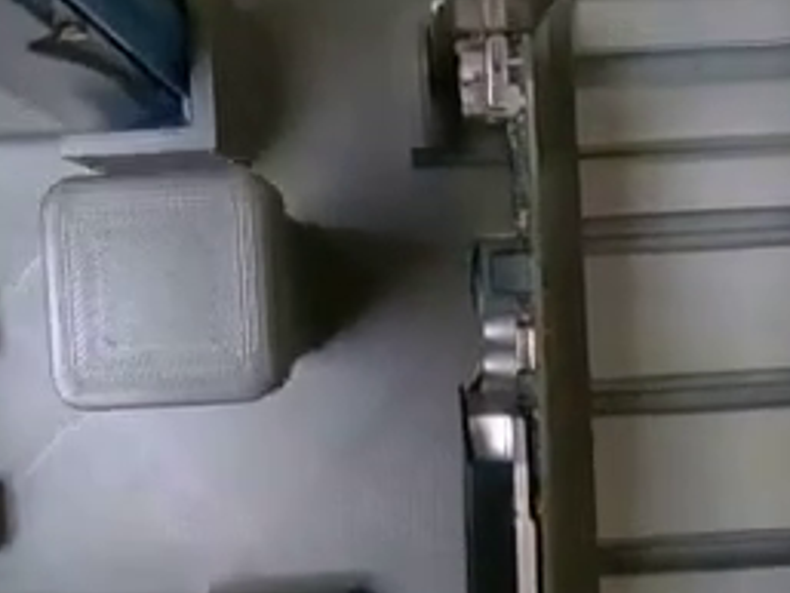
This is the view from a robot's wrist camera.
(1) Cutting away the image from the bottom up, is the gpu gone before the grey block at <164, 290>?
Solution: yes
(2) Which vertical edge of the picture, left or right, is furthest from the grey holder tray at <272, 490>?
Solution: right
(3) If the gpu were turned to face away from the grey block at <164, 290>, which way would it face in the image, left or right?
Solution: right
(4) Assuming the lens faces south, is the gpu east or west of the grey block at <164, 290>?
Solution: west
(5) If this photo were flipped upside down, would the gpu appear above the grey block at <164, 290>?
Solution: yes
